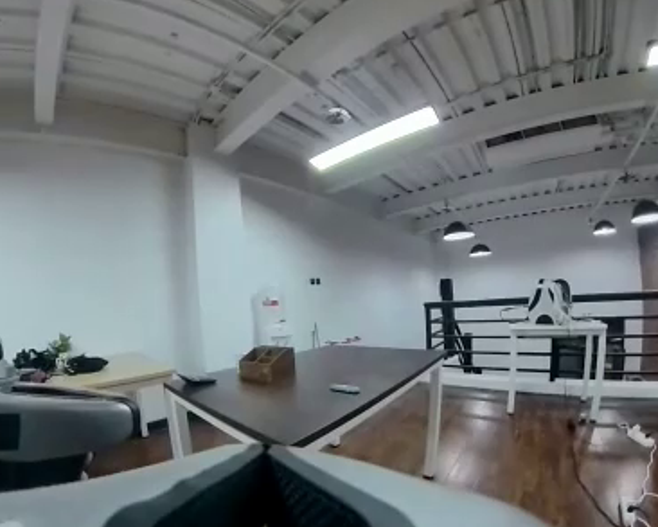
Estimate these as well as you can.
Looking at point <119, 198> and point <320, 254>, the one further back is point <320, 254>.
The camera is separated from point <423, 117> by 1.91 m.
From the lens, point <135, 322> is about 1.73 m away.
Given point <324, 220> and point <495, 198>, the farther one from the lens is point <495, 198>.
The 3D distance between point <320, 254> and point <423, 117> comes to 2.04 m.
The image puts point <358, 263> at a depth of 4.18 m.
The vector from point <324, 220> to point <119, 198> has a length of 2.49 m.
